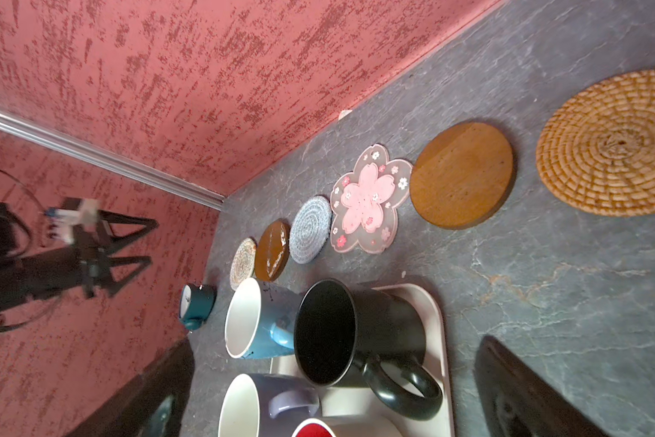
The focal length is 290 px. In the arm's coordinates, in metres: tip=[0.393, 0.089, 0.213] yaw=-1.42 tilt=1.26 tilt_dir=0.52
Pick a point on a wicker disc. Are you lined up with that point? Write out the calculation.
Wicker disc: pixel (640, 143)
Spot straight below the gripper: (545, 391)
Gap right in the image ≈ 0.116 m
Gap up in the image ≈ 0.135 m
Image right, in the arm's axes = (cos(yaw), sin(yaw)) = (cos(-1.42), sin(-1.42)) = (0.150, -0.989)
Image up, in the arm's axes = (-sin(yaw), cos(yaw)) = (0.989, 0.150)
Move = gap right × image right + gap up × image up = 0.116 × (0.150, -0.989) + 0.135 × (0.989, 0.150) = (0.151, -0.094) m
New position = tip + move = (0.393, 0.089) + (0.151, -0.094) = (0.544, -0.005) m
Length of the move = √(0.151² + (-0.094)²) = 0.178 m
Lined up (within 0.02 m)? 0.178 ≥ 0.02, so no
